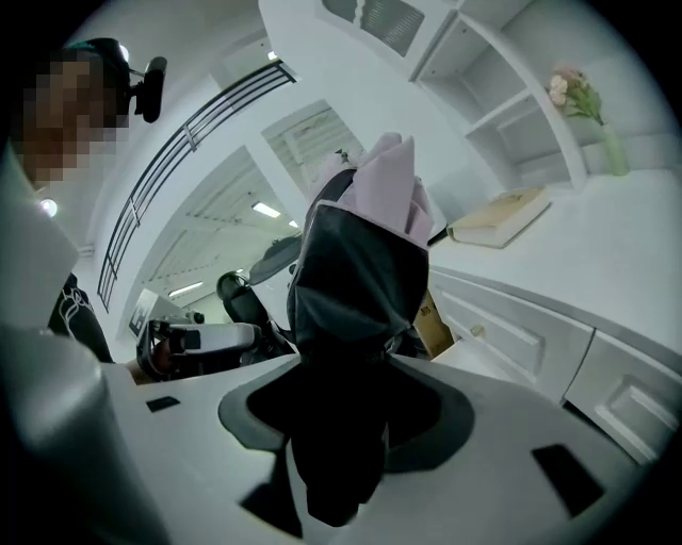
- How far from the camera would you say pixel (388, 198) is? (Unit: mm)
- Roughly 85 mm.
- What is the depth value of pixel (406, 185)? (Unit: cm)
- Roughly 8.4 cm.
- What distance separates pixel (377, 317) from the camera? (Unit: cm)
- Roughly 8.5 cm.
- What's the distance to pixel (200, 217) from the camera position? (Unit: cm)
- Roughly 202.6 cm.
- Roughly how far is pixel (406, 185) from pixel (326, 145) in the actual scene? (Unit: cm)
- Roughly 346.5 cm.
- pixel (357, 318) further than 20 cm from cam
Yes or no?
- No.
